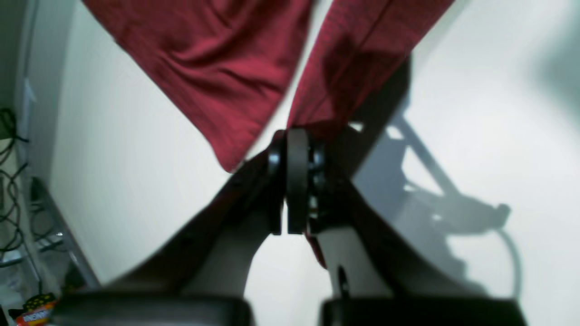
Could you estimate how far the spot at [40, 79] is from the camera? That's 42.4 centimeters.
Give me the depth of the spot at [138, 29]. The spot at [138, 29] sits about 25.3 centimeters away.
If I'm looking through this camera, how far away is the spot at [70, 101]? It's roughly 38.5 centimeters from the lens.
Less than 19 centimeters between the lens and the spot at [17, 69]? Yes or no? no
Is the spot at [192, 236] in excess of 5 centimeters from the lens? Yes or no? yes
